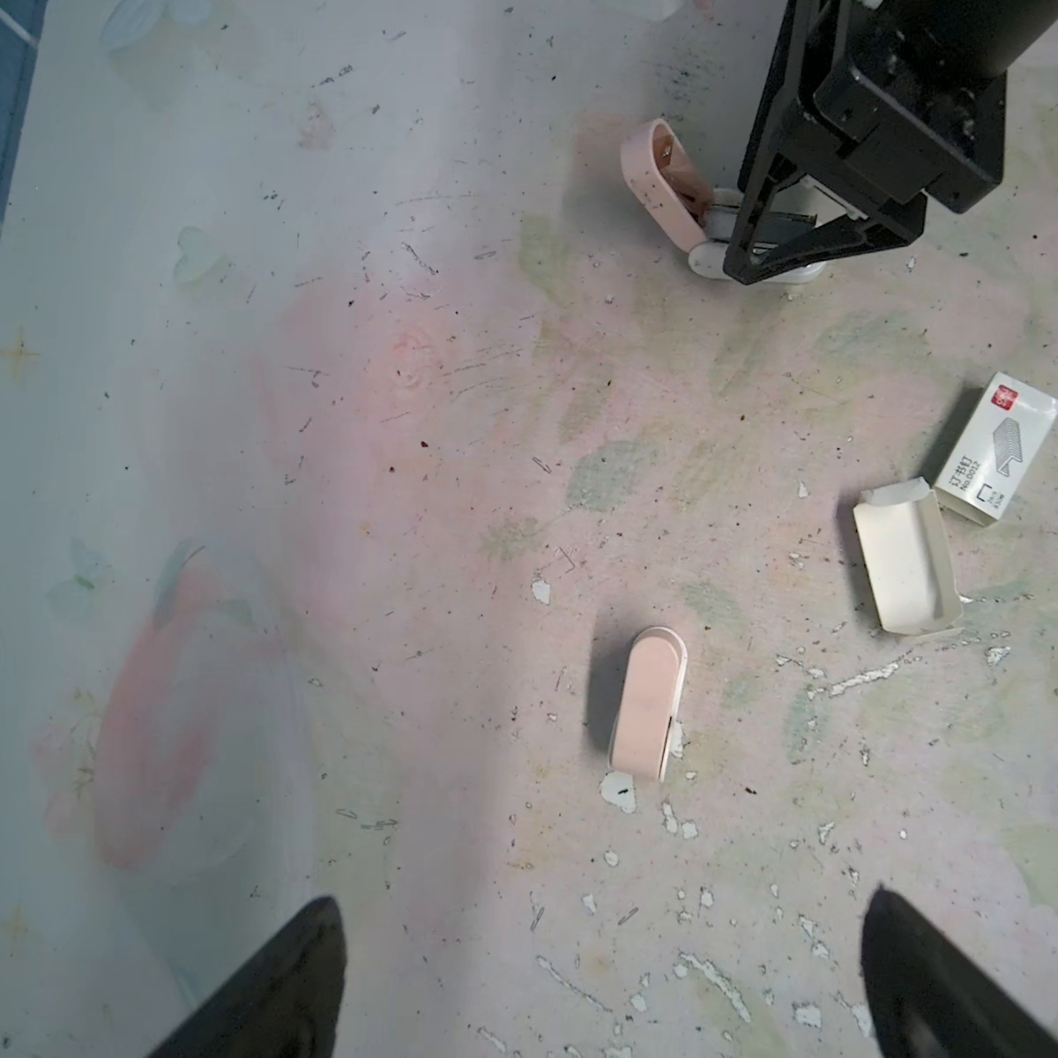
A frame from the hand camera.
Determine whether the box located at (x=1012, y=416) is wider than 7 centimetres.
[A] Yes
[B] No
[B] No
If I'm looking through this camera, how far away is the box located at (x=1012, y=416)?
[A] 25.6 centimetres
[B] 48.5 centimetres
[A] 25.6 centimetres
